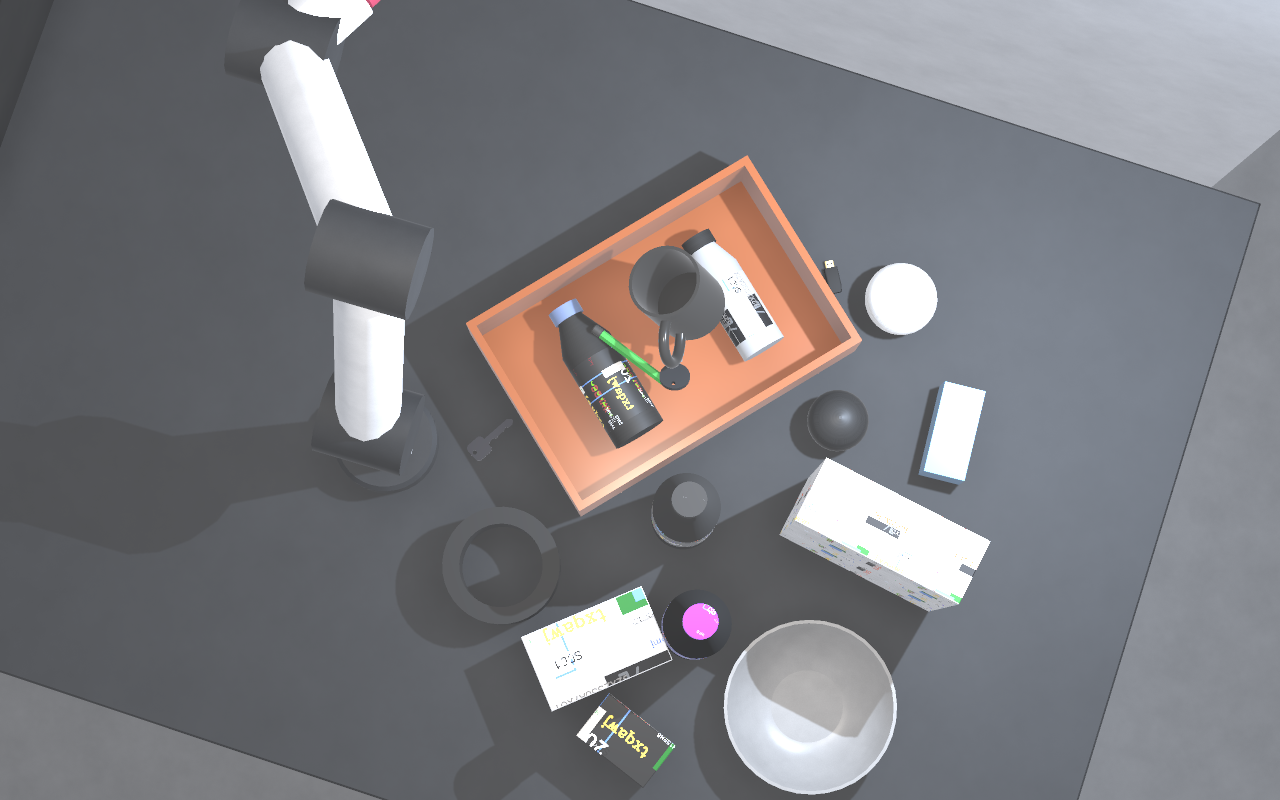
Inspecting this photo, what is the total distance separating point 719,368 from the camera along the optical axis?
236.7 centimetres

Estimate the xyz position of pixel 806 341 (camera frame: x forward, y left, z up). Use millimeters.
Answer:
(2370, -156, 55)

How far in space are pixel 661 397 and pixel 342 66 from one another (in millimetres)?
437

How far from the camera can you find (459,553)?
230.1 cm

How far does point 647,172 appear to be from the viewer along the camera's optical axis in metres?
2.390

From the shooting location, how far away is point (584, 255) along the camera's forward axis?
2305mm

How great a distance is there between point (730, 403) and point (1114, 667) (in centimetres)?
43.1

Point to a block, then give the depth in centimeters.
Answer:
[952, 432], 232.3 centimeters

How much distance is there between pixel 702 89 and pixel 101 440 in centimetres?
65.4

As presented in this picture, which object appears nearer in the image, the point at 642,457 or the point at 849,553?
the point at 849,553

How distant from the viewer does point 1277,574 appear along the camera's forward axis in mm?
3173

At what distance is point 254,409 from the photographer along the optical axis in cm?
236.3

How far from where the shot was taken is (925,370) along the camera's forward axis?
237.1cm

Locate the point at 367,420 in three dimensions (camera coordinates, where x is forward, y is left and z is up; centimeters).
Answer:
(210.7, 22.7, -1.7)

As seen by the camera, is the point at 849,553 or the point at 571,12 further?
the point at 571,12

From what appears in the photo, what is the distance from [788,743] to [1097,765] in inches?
36.82

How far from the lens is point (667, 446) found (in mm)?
2359
